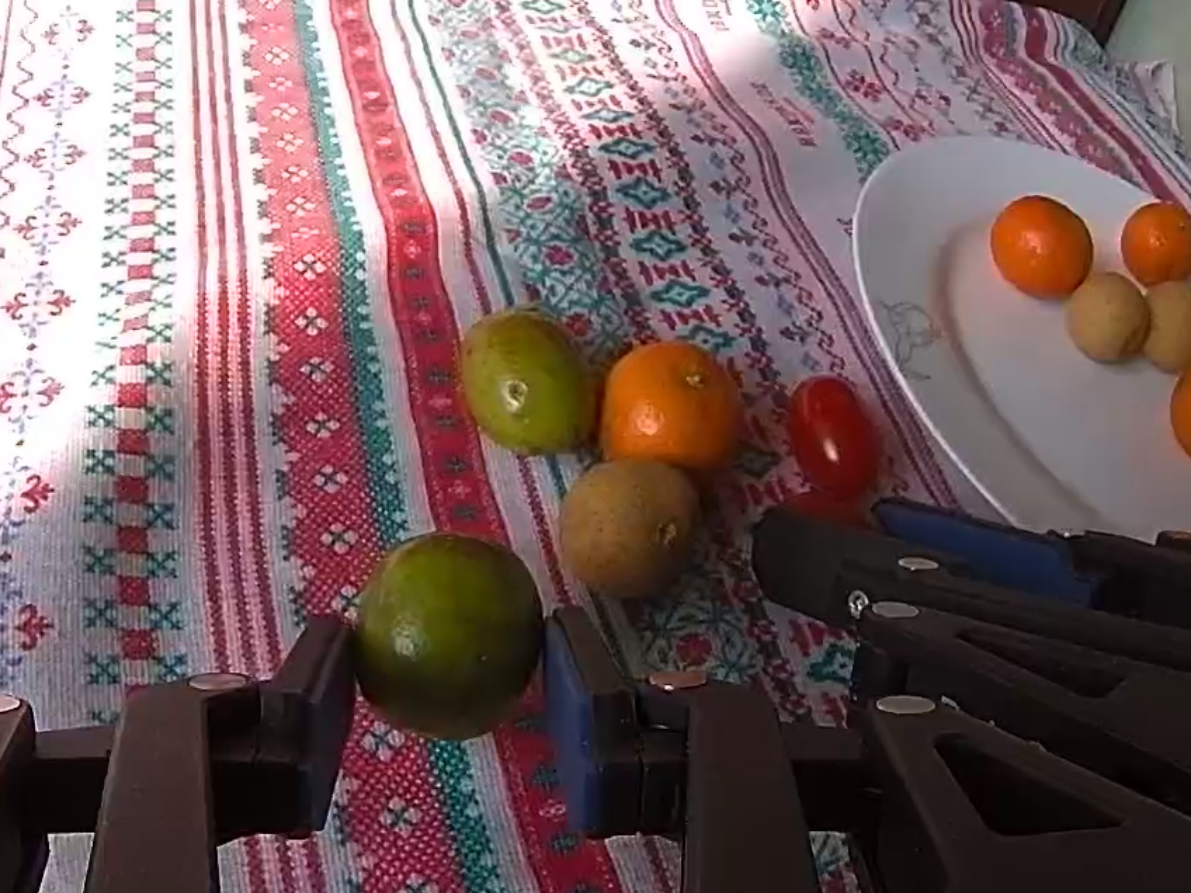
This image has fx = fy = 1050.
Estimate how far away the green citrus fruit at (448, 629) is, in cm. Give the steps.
Real span ≈ 3.0 cm
Opposite edges: (439, 739), (457, 534)
Apparent span = √((457 - 439)² + (739 - 534)²) = 206 px
Depth = focal length · real span / apparent span = 1050 · 3.0 / 206 = 15.3 cm
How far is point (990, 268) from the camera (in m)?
0.294
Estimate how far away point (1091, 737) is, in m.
0.094
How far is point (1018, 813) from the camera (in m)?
0.074
